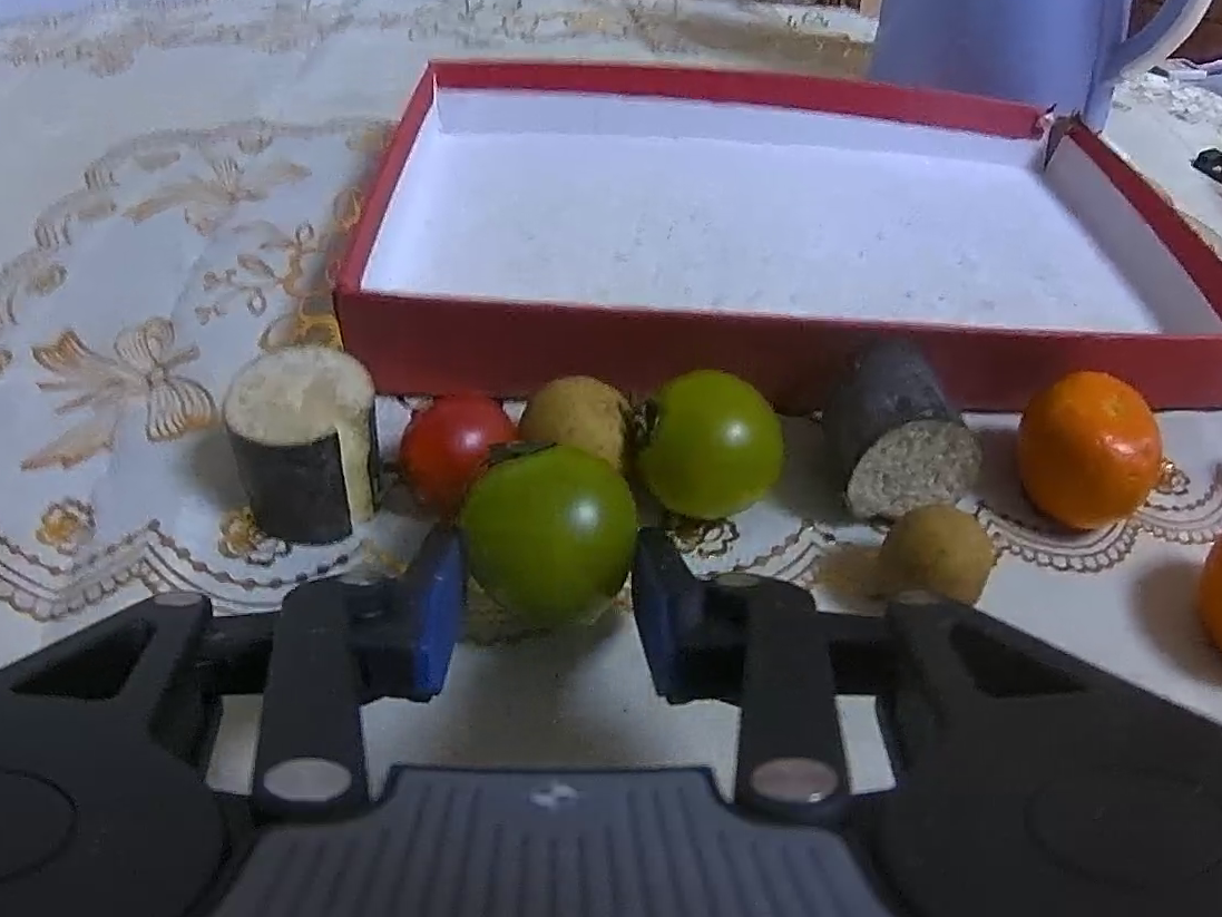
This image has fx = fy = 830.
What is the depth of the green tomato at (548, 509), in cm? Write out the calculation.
Physical size ≈ 3.7 cm
Edge pixels: (548, 444), (548, 630)
Apparent size = 630 − 444 = 186 px
Distance from the camera = focal length × physical size / apparent size = 830 × 3.7 / 186 = 16.5 cm
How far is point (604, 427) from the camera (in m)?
0.190
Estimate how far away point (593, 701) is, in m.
0.156
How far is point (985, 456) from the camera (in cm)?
21.4
